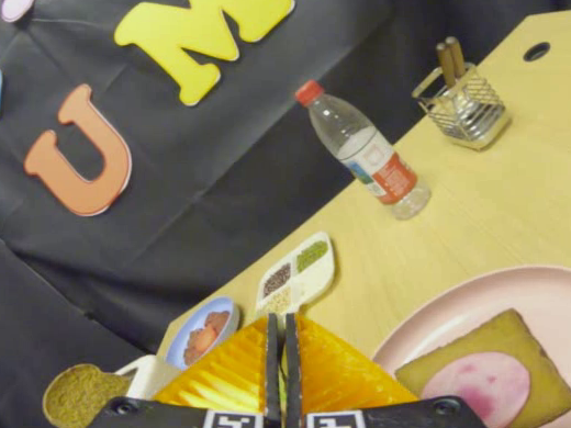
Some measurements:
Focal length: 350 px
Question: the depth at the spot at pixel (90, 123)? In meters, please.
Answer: 0.766 m

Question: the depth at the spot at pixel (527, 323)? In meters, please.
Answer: 0.206 m

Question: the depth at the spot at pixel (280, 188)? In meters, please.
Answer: 0.830 m

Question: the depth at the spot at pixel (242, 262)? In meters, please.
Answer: 0.911 m

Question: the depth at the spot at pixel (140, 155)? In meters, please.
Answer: 0.799 m

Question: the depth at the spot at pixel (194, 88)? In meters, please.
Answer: 0.740 m

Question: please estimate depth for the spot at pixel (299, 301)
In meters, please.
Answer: 0.487 m

